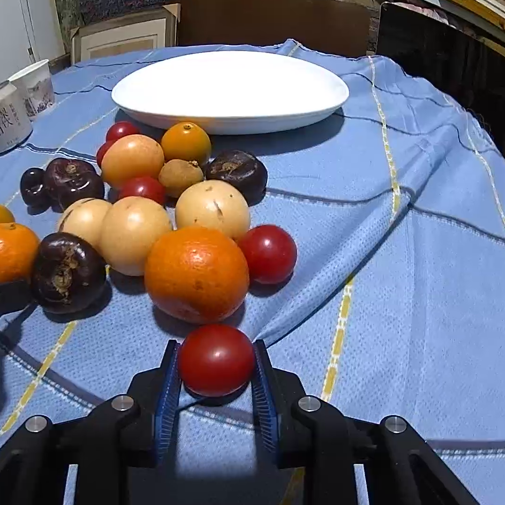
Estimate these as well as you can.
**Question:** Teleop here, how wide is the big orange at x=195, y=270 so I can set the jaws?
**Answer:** about 43 mm

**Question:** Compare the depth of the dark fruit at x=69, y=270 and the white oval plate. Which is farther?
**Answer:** the white oval plate

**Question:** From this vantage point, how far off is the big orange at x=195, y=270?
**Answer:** about 110 mm

